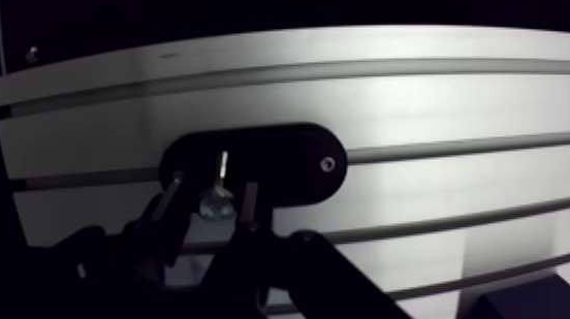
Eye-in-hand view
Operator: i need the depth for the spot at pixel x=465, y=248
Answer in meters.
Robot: 0.243 meters
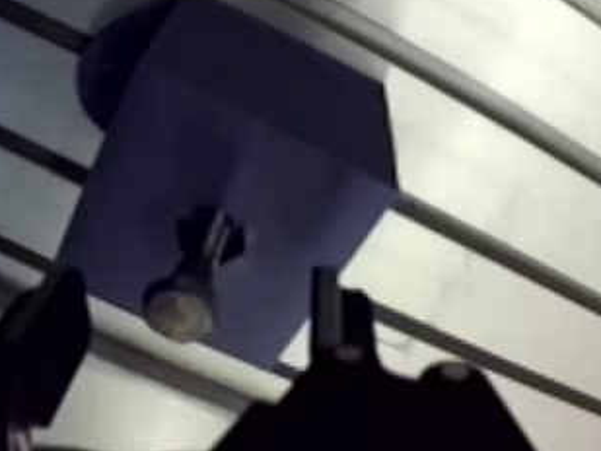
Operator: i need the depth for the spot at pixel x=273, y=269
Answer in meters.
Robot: 0.206 meters
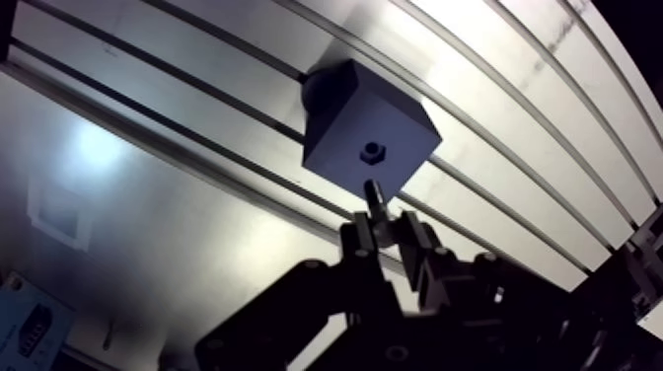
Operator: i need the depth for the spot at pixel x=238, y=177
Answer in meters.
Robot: 0.368 meters
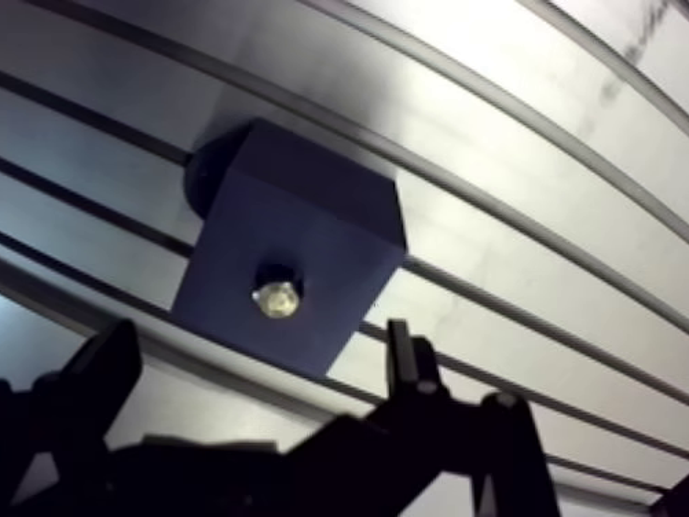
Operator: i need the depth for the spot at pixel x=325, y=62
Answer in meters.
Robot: 0.230 meters
